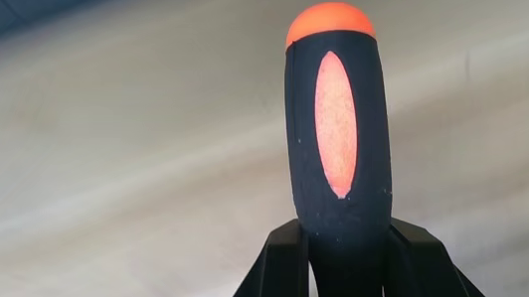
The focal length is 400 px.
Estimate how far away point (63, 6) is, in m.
0.198
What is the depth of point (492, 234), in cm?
14.4
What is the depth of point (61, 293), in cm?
16.5
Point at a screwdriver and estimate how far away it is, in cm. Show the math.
Pixel: (335, 92)
Endpoints: (300, 220), (390, 212)
Size in the image = sqrt((390 - 300)^2 + (220 - 212)^2) = 90 px
Physical size ≈ 1.9 cm
Depth = focal length * physical size / size in the image = 400 * 1.9 / 90 = 8.4 cm
